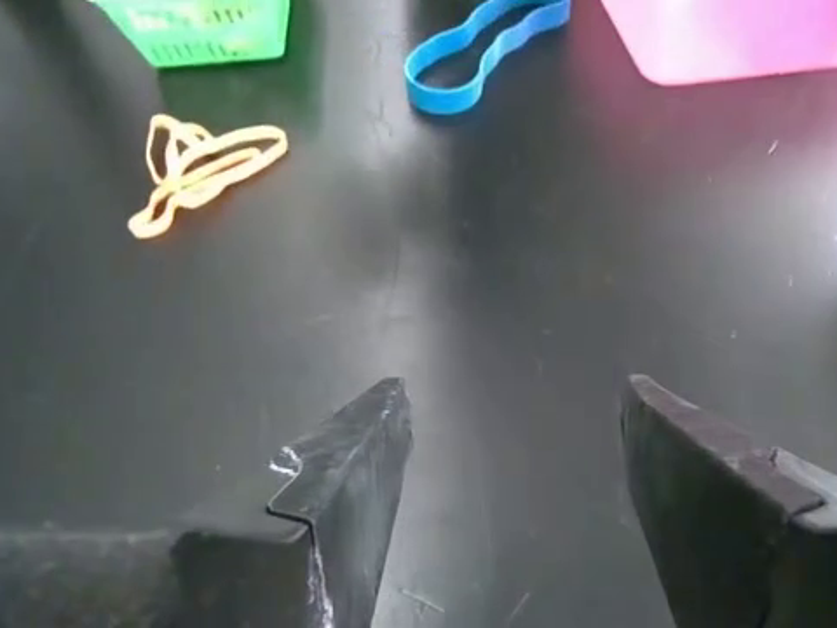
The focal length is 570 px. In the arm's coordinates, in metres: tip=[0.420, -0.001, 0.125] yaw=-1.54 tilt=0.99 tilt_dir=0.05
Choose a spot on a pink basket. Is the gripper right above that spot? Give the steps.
Pink basket: at (694, 40)
Going straight down, the gripper lands at: (509, 560)
Offset right in the picture ~ 0.119 m
Offset up in the picture ~ 0.273 m
Picture right, in the arm's axes = (cos(yaw), sin(yaw)) = (cos(-1.54), sin(-1.54)) = (0.031, -1.000)
Picture up, in the arm's axes = (-sin(yaw), cos(yaw)) = (1.000, 0.031)
Move = offset right * picture right + offset up * picture up = 0.119 * (0.031, -1.000) + 0.273 * (1.000, 0.031) = (0.277, -0.111) m
Target = tip + move = (0.420, -0.001) + (0.277, -0.111) = (0.697, -0.112) m
Distance to move = sqrt(0.277**2 + (-0.111)**2) = 0.298 m
Lined up (within 0.02 m)? 0.298 >= 0.02, so no
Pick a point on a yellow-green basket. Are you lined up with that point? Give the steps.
Yellow-green basket: at (183, 32)
Going straight down, the gripper lands at: (509, 560)
Offset right in the picture ~ -0.195 m
Offset up in the picture ~ 0.304 m
Picture right, in the arm's axes = (cos(yaw), sin(yaw)) = (cos(-1.54), sin(-1.54)) = (0.031, -1.000)
Picture up, in the arm's axes = (-sin(yaw), cos(yaw)) = (1.000, 0.031)
Move = offset right * picture right + offset up * picture up = -0.195 * (0.031, -1.000) + 0.304 * (1.000, 0.031) = (0.298, 0.204) m
Target = tip + move = (0.420, -0.001) + (0.298, 0.204) = (0.718, 0.203) m
Distance to move = sqrt(0.298**2 + 0.204**2) = 0.361 m
Lined up (within 0.02 m)? 0.361 >= 0.02, so no
